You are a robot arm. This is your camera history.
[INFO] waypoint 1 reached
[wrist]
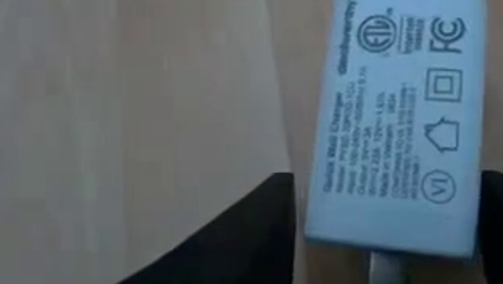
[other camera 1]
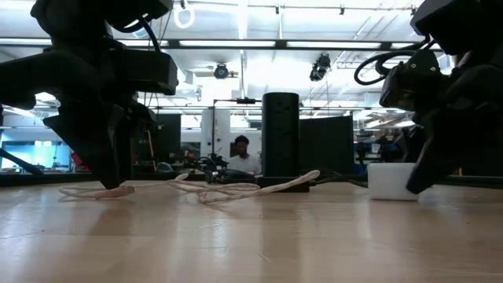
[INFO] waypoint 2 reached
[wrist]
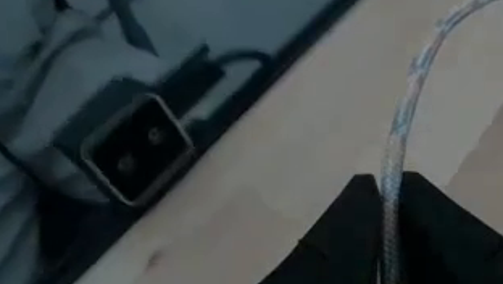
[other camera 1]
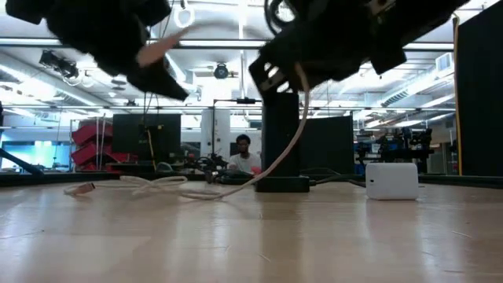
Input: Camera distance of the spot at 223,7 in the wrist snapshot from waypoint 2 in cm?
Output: 192.4
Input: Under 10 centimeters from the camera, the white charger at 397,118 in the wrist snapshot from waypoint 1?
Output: yes
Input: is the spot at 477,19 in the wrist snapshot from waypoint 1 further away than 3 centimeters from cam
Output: yes
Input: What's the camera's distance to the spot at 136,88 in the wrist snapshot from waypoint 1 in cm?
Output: 13.9
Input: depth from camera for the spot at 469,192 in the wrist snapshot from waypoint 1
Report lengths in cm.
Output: 7.4
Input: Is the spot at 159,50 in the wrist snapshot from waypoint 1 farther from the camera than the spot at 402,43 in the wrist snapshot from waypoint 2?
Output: no
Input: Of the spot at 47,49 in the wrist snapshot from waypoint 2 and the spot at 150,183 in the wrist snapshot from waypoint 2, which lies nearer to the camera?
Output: spot at 150,183 in the wrist snapshot from waypoint 2
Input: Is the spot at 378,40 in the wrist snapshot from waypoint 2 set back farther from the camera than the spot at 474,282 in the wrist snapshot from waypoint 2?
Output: yes
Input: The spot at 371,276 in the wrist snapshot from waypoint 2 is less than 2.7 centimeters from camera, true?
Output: no
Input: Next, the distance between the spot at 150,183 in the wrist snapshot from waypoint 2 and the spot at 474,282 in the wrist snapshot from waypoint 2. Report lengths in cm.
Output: 21.5
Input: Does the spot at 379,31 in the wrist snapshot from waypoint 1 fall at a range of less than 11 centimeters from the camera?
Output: yes
